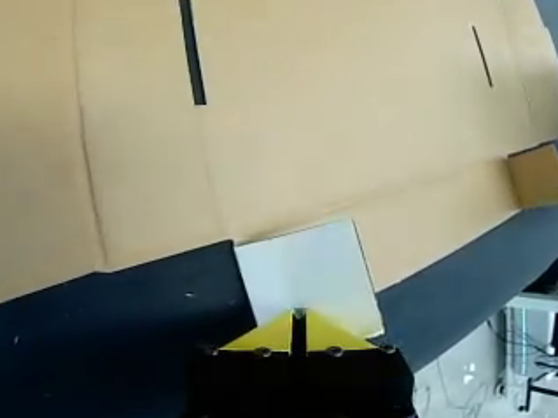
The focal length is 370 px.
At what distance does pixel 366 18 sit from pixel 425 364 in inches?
6.79

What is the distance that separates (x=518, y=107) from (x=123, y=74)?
0.814ft

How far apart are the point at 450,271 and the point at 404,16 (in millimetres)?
135

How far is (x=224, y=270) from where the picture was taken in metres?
0.120

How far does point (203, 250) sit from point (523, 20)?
27.7 centimetres

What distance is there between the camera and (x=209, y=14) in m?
0.119

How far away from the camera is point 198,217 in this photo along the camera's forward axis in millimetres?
116

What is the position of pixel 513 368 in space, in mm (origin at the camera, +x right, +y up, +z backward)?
(1087, -783, -1376)

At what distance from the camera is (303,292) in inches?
4.19

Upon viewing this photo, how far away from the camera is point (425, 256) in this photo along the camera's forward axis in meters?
0.160

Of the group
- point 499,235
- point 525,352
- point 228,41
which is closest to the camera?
point 228,41

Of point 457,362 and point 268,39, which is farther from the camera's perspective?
point 457,362

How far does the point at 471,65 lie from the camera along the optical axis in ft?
0.626

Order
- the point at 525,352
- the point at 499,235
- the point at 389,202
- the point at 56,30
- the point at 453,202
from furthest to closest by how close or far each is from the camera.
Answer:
the point at 525,352
the point at 499,235
the point at 453,202
the point at 389,202
the point at 56,30

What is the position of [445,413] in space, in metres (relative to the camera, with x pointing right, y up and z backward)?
(0.709, -0.919, -1.328)

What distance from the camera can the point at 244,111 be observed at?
124mm

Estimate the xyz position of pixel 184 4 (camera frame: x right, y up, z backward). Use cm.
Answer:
(-3.5, 7.2, -11.4)

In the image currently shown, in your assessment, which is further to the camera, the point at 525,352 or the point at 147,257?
the point at 525,352

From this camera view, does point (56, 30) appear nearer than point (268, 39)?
Yes

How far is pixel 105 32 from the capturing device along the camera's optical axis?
10.1 centimetres

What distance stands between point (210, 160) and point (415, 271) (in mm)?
102

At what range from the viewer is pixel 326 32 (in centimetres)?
14.2
